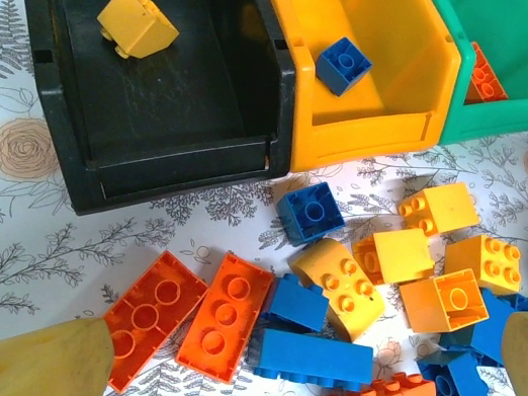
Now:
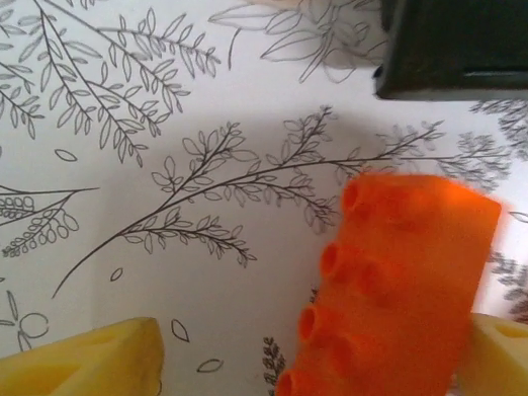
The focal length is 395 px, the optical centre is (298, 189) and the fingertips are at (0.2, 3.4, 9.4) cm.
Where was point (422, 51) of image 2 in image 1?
[79, 194]
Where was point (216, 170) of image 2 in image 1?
[9, 269]
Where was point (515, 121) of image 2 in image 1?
[174, 208]
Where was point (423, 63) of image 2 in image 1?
[85, 199]
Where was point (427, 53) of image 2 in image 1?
[82, 194]
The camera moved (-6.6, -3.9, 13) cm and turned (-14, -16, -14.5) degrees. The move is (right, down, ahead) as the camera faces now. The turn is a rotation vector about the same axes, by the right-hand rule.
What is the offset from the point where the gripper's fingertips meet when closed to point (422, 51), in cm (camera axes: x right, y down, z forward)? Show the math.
Same point in image 1: (79, 194)
Lens distortion: small
Without the rotation = (79, 194) rotated by (14, 16, 14.5) degrees = (217, 62)
Shift in x = 217 - 422 = -205 px
Pixels from centre = 217 - 298 = -81 px
Depth = (focal length * move right - pixels from centre * move ahead) / shift = (395 * (-6.6) - (-81) * 13) / (-205) = (-2607 - (-1053)) / (-205) = -1554 / (-205) = 7.6 cm
Right of the camera = (x - centre x) * depth / focal length = (422 - 298) * 7.6 / 395 = 2.4 cm
Down from the camera = (y - centre y) * depth / focal length = (51 - 189) * 7.6 / 395 = -2.7 cm
From the fingertips = (right, down, depth) - fingertips = (2.4, -2.7, 7.6) - (0.2, 3.4, 9.4) = (2.2, -6.1, -1.8) cm
Between the fingers? no
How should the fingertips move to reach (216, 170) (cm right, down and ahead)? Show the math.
Same point in image 1: (9, 269)
Lens distortion: too large to triangulate
Depth: about 10.6 cm
Right of the camera = (x - centre x) * depth / focal length = (216 - 298) * 10.6 / 395 = -2.2 cm
Down from the camera = (y - centre y) * depth / focal length = (170 - 189) * 10.6 / 395 = -0.5 cm
From the fingertips = (right, down, depth) - fingertips = (-2.2, -0.5, 10.6) - (0.2, 3.4, 9.4) = (-2.4, -3.9, 1.2) cm
Between the fingers? no
